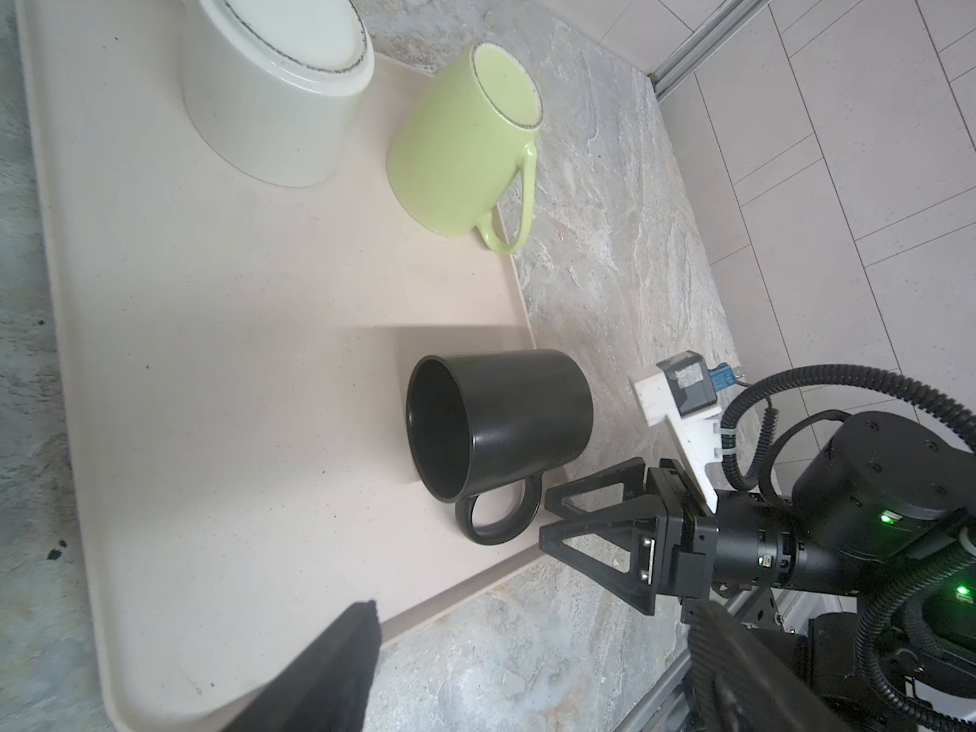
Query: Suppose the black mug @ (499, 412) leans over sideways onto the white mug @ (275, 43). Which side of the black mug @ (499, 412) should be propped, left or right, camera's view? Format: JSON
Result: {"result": "left"}
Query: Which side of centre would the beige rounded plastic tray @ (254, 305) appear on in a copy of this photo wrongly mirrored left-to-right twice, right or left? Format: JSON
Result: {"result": "left"}
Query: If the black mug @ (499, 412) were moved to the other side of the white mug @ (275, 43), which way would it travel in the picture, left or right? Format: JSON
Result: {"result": "left"}
